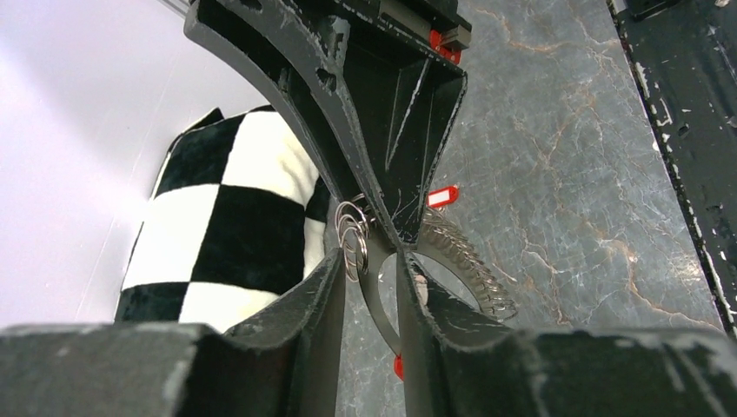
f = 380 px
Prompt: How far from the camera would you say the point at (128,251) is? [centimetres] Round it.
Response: 66 centimetres

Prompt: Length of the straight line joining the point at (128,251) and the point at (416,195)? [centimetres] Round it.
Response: 67 centimetres

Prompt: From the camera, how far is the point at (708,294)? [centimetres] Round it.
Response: 28 centimetres

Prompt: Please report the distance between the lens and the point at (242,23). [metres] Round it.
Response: 0.14 metres

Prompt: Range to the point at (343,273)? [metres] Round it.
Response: 0.13 metres

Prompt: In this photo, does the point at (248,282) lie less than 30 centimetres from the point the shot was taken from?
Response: no

